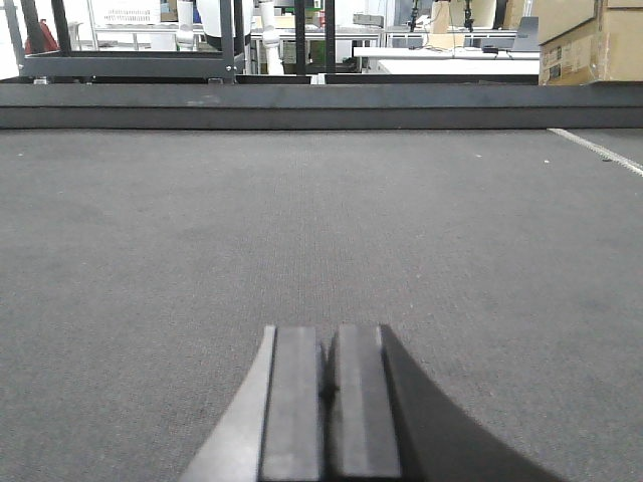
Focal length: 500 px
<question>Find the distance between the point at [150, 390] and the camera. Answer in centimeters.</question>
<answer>31.3 cm</answer>
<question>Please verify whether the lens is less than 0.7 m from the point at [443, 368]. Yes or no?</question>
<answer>Yes</answer>
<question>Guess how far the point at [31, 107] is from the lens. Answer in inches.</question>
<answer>37.4 in</answer>
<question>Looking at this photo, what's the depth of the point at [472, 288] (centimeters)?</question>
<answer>42.5 cm</answer>
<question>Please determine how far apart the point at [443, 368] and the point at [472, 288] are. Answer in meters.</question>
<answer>0.113 m</answer>
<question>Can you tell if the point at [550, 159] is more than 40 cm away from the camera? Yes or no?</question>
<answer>Yes</answer>
